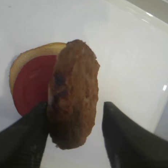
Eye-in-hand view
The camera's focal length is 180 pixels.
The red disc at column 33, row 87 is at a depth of 18 centimetres.
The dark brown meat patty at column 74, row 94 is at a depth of 11 centimetres.
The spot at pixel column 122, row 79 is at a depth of 23 centimetres.
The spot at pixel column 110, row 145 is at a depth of 10 centimetres.
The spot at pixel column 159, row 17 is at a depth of 23 centimetres.
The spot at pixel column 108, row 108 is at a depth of 11 centimetres.
